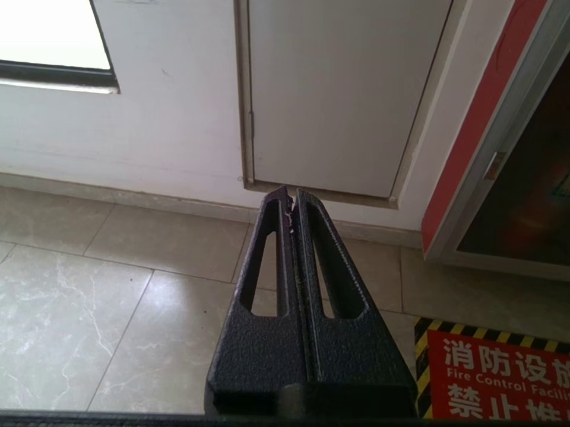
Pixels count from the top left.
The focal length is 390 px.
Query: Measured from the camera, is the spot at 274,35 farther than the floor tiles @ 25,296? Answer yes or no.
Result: no
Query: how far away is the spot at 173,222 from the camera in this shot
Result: 1.52 metres
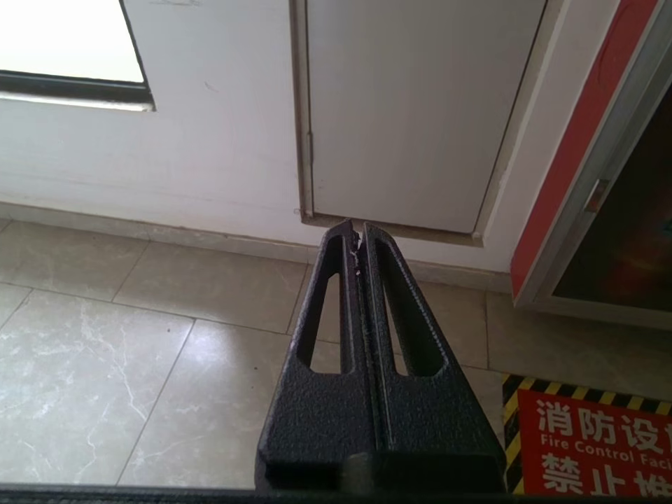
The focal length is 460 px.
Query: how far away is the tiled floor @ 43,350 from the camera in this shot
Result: 1.30 metres
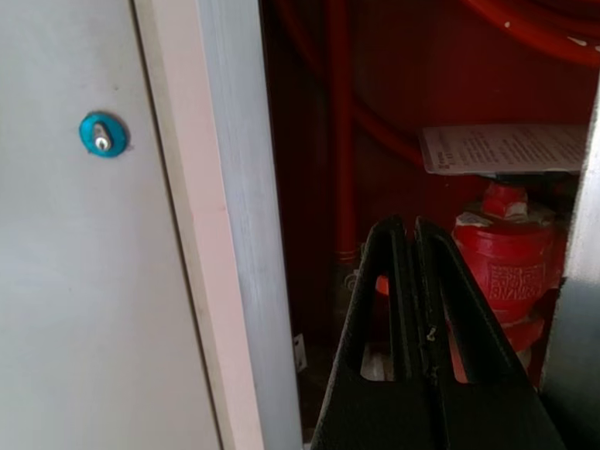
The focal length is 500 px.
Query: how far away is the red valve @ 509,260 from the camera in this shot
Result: 0.43 metres
